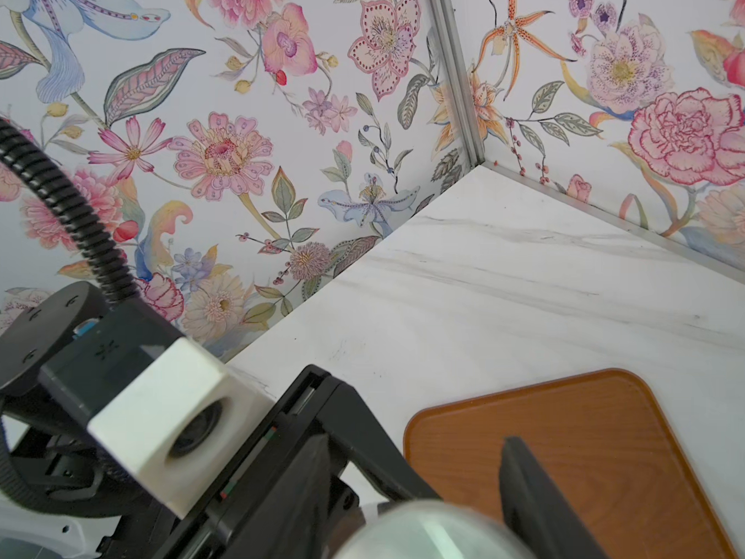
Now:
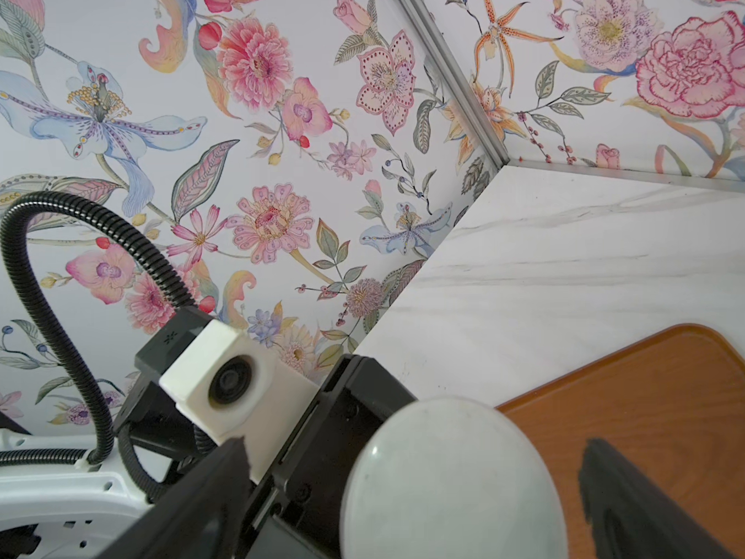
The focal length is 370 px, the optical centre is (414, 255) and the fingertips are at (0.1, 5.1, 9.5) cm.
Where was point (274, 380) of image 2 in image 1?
[245, 420]
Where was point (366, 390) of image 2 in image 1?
[339, 426]
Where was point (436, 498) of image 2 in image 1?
out of view
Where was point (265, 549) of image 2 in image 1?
out of view
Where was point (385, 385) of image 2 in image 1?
[361, 421]
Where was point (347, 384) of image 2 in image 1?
[319, 414]
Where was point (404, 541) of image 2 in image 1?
out of view
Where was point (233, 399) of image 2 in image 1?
[191, 449]
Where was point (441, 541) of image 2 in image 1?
out of view
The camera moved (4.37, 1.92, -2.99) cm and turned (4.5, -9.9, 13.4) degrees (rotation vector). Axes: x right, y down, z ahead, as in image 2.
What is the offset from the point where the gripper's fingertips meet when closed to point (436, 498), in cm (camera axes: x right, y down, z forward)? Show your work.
Match in image 1: out of view, so can't triangulate
Depth ≈ 8.5 cm
Right of the camera ≈ 0.5 cm
Down from the camera ≈ 5.2 cm
From the fingertips = (right, down, depth) − fingertips = (0.5, 5.2, 8.5) − (0.1, 5.1, 9.5) = (0.4, 0.1, -1.0) cm
Between the fingers? yes
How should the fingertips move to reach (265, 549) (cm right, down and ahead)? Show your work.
Match in image 1: out of view, so can't triangulate
Depth ≈ 15.1 cm
Right of the camera ≈ -6.1 cm
Down from the camera ≈ 11.2 cm
From the fingertips = (right, down, depth) − fingertips = (-6.1, 11.2, 15.1) − (0.1, 5.1, 9.5) = (-6.2, 6.1, 5.6) cm
Between the fingers? no
